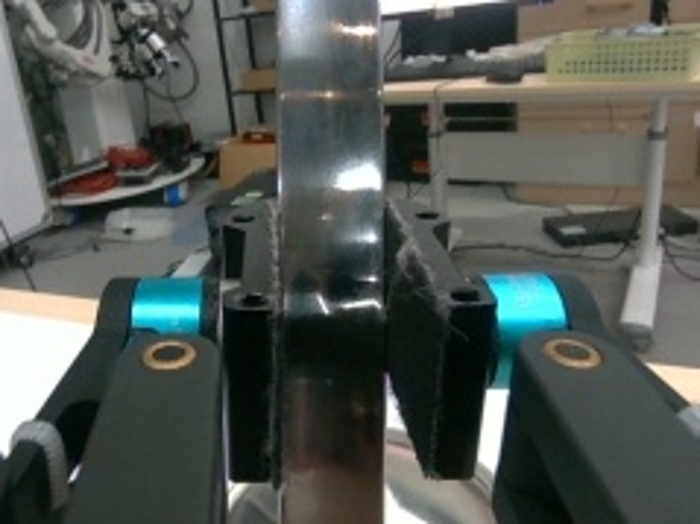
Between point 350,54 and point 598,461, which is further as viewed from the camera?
point 350,54

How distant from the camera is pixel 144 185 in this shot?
292.0cm

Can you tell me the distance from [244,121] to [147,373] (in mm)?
3619

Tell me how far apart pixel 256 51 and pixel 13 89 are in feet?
4.511

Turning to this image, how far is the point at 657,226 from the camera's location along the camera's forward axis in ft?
6.006

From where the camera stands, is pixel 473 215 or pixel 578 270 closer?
pixel 578 270

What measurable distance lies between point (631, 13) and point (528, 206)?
0.753m

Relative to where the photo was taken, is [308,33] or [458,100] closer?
[308,33]

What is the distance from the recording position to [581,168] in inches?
75.04

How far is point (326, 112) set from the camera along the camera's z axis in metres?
0.093

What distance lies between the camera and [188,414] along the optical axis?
0.059 meters

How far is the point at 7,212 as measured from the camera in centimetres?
240.1

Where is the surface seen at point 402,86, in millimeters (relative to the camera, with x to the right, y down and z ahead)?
(125, -432, 1575)

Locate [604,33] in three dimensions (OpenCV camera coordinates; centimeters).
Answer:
(51.5, -47.0, 135.9)

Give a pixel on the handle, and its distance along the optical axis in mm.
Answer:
(692, 27), 1297 mm

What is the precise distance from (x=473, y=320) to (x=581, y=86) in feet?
4.645

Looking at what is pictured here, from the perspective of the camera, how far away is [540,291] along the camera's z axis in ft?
0.293

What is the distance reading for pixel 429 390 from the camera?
84 mm
